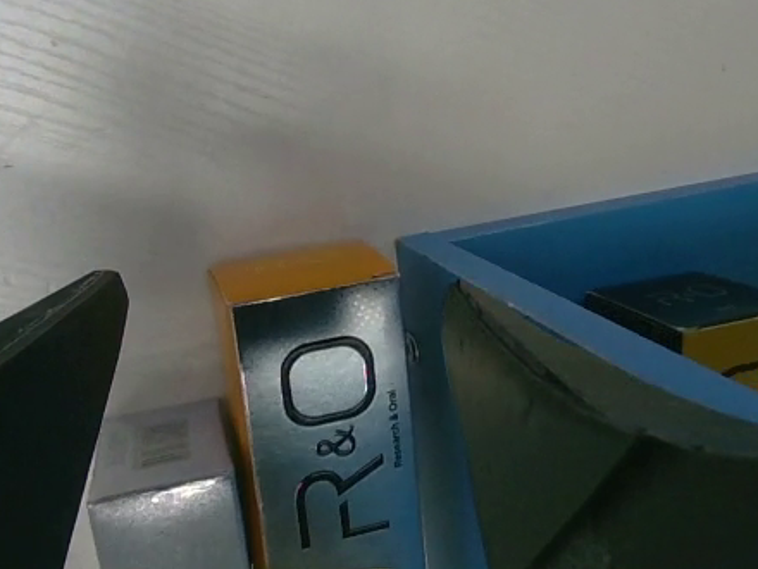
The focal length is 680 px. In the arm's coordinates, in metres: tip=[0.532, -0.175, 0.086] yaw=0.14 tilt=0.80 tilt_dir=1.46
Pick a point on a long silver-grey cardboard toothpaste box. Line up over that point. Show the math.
Long silver-grey cardboard toothpaste box: pixel (164, 511)
Where the gripper would land: (241, 245)
Offset right in the image ~ -0.026 m
Offset up in the image ~ -0.062 m
Image right, in the arm's axes = (cos(yaw), sin(yaw)) = (cos(0.14), sin(0.14)) = (0.990, 0.140)
Image up, in the arm's axes = (-sin(yaw), cos(yaw)) = (-0.140, 0.990)
Move = offset right * image right + offset up * image up = -0.026 * (0.990, 0.140) + (-0.062) * (-0.140, 0.990) = (-0.017, -0.065) m
New position = tip + move = (0.532, -0.175) + (-0.017, -0.065) = (0.515, -0.240) m
Distance to move = sqrt((-0.017)**2 + (-0.065)**2) = 0.067 m
Already lined up (within 0.02 m)? 0.067 >= 0.02, so no
